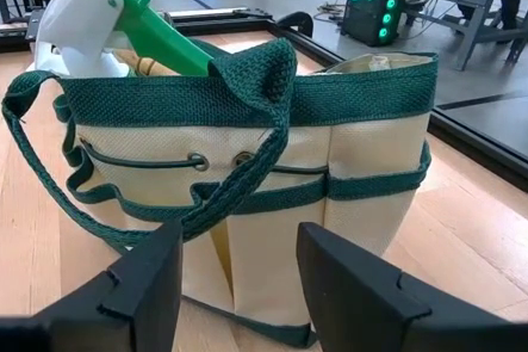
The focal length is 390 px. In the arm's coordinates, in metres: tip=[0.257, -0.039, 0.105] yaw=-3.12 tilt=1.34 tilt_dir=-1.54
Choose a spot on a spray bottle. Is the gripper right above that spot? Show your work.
Spray bottle: pixel (86, 14)
Where the gripper would land: below the picture
Error right in the picture ≈ -0.062 m
Error up in the picture ≈ 0.089 m
Picture right, in the arm's axes = (cos(yaw), sin(yaw)) = (cos(-3.12), sin(-3.12)) = (-1.000, -0.022)
Picture up, in the arm's axes = (-sin(yaw), cos(yaw)) = (0.022, -1.000)
Move = error right * picture right + error up * picture up = -0.062 * (-1.000, -0.022) + 0.089 * (0.022, -1.000) = (0.064, -0.088) m
New position = tip + move = (0.257, -0.039) + (0.064, -0.088) = (0.321, -0.127) m
Distance to move = sqrt(0.064^2 + (-0.088)^2) = 0.109 m
Lined up (within 0.02 m)? 0.109 >= 0.02, so no
